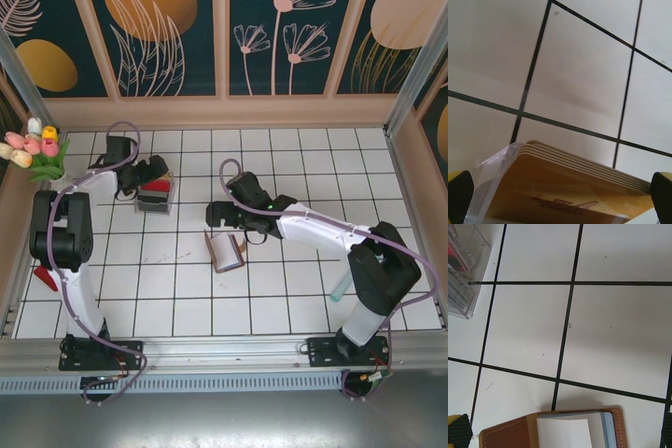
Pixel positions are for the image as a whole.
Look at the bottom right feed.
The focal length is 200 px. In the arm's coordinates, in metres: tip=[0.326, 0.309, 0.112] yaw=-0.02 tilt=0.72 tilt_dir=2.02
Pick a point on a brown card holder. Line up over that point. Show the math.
Brown card holder: pixel (507, 445)
Going straight down, the gripper lands at: (605, 403)
Gap right in the picture ~ -0.069 m
Gap up in the picture ~ -0.029 m
Picture right, in the arm's axes = (cos(yaw), sin(yaw)) = (cos(-0.02), sin(-0.02)) = (1.000, -0.020)
Picture up, in the arm's axes = (-sin(yaw), cos(yaw)) = (0.020, 1.000)
Move = gap right * picture right + gap up * picture up = -0.069 * (1.000, -0.020) + (-0.029) * (0.020, 1.000) = (-0.070, -0.028) m
New position = tip + move = (0.326, 0.309) + (-0.070, -0.028) = (0.256, 0.281) m
Distance to move = sqrt((-0.070)**2 + (-0.028)**2) = 0.075 m
Lined up already (within 0.02 m)? 0.075 >= 0.02, so no
